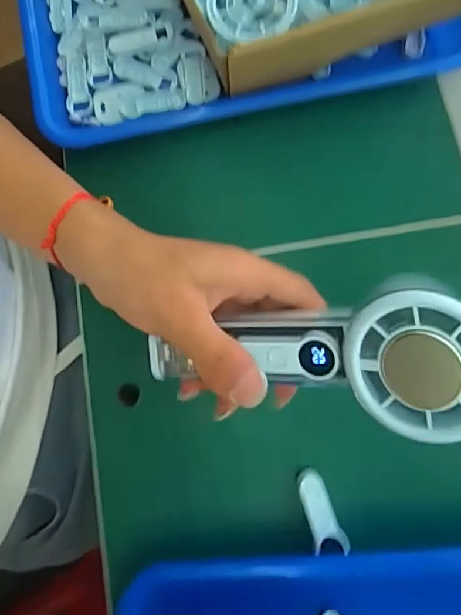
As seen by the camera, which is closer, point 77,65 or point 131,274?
point 131,274

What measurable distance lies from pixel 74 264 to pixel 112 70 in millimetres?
171

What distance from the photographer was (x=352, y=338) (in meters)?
0.210

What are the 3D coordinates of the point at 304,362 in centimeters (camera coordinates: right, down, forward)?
(3.2, 2.0, 22.5)

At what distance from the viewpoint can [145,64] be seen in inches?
12.60

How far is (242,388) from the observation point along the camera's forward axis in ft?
0.725

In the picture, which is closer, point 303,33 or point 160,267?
point 160,267

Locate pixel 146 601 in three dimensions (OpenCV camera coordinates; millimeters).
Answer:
(-50, 156, 313)

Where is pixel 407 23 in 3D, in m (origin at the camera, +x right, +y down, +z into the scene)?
(0.118, -0.187, 0.277)

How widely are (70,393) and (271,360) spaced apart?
0.727ft

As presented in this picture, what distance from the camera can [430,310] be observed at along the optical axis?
196 mm

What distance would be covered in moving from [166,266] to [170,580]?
0.616 feet

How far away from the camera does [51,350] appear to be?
38.9cm

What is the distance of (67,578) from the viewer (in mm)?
945

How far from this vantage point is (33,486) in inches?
15.69

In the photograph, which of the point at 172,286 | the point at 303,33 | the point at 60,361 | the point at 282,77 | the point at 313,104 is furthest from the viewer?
the point at 60,361

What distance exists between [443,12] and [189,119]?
7.24 inches

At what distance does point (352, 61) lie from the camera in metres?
0.328

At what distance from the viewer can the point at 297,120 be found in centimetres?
35.7

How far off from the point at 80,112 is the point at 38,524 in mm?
334

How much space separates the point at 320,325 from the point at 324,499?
0.493 ft

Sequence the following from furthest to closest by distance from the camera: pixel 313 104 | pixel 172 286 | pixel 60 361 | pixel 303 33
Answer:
pixel 60 361, pixel 313 104, pixel 303 33, pixel 172 286
